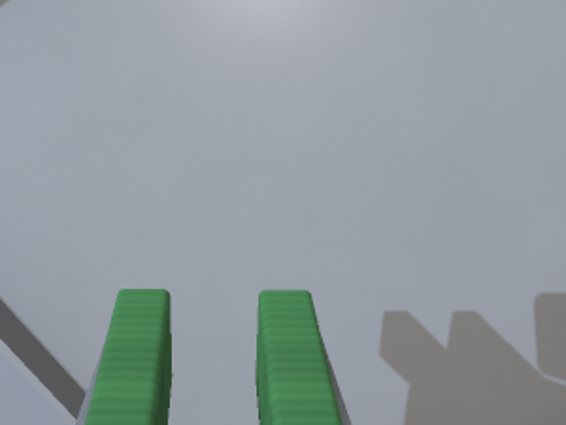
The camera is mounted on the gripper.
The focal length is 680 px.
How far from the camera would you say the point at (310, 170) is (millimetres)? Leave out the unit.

206

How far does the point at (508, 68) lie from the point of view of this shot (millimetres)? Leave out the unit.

195

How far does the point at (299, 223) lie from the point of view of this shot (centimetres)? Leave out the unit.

21

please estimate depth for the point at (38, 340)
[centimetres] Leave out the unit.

23

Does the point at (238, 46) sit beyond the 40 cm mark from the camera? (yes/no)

No.

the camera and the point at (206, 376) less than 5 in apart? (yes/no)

No.

